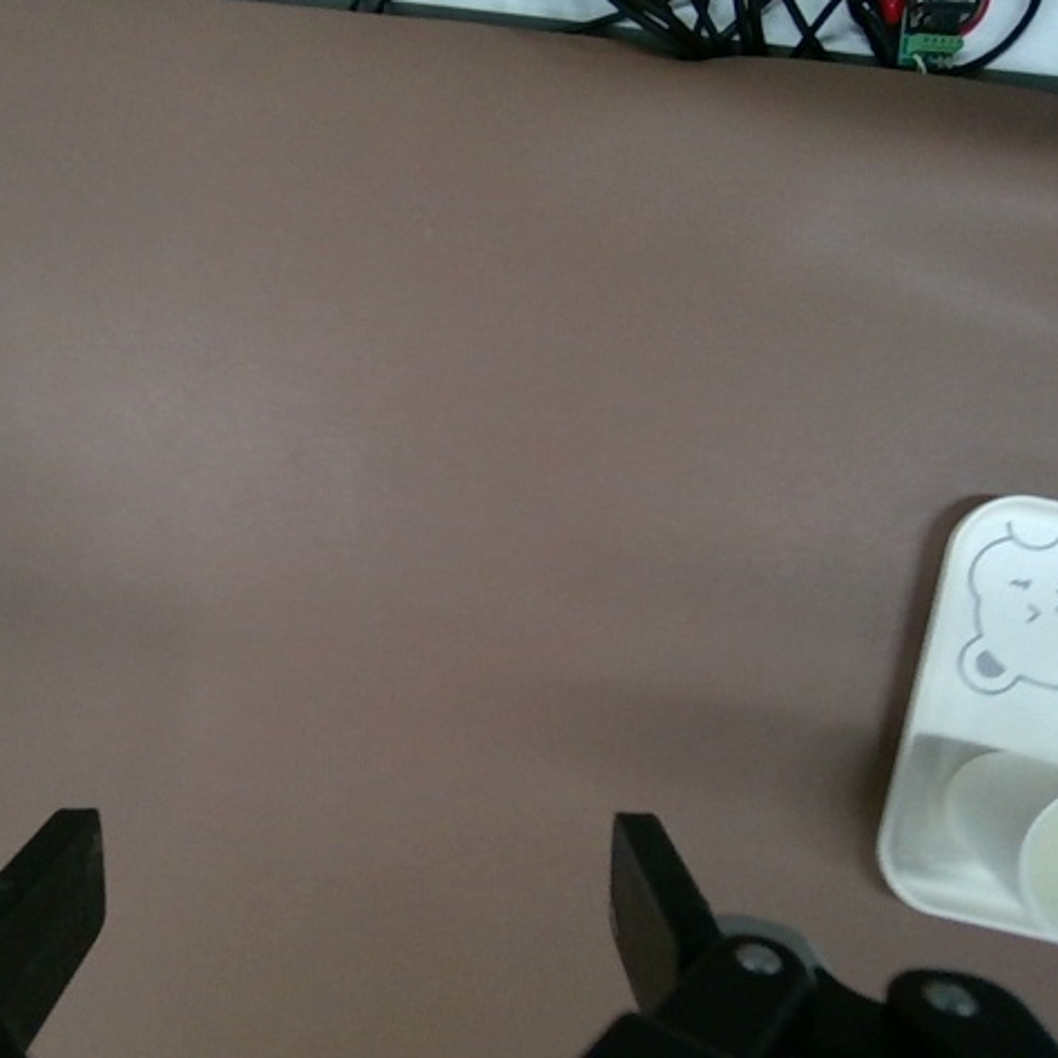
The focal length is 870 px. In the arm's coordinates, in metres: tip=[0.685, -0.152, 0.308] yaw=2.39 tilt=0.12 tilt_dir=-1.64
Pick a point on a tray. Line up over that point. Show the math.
Tray: pixel (1007, 657)
Spot straight below the gripper: (438, 648)
Error right in the image ≈ 0.296 m
Error up in the image ≈ -0.008 m
Image right, in the arm's axes = (cos(yaw), sin(yaw)) = (cos(2.39), sin(2.39)) = (-0.731, 0.683)
Image up, in the arm's axes = (-sin(yaw), cos(yaw)) = (-0.683, -0.731)
Move = error right · image right + error up · image up = 0.296 · (-0.731, 0.683) + (-0.008) · (-0.683, -0.731) = (-0.211, 0.208) m
New position = tip + move = (0.685, -0.152) + (-0.211, 0.208) = (0.474, 0.056) m
Length of the move = √((-0.211)² + 0.208²) = 0.296 m
Already lined up (within 0.02 m)? 0.296 ≥ 0.02, so no
